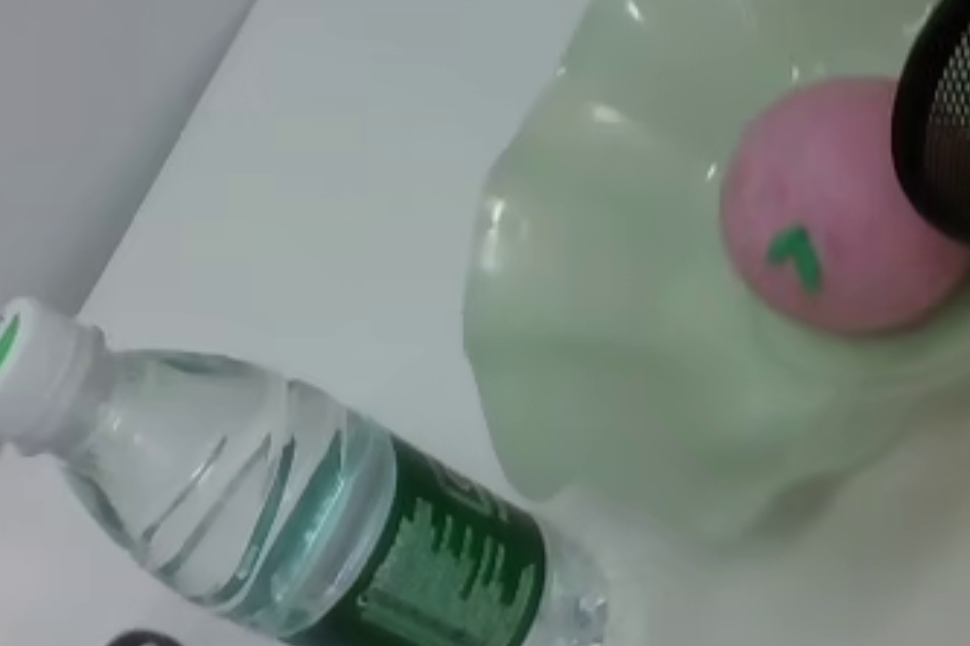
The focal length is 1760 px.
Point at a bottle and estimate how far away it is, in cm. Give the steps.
Pixel: (286, 519)
Edge pixels: (225, 619), (334, 400)
Span in pixels = √((334 − 225)² + (619 − 400)²) = 245 px
Actual span ≈ 5.8 cm
Depth = focal length × actual span / span in pixels = 1760 × 5.8 / 245 = 41.7 cm
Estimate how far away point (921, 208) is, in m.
0.31
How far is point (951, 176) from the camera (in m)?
0.33
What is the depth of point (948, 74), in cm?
33.9
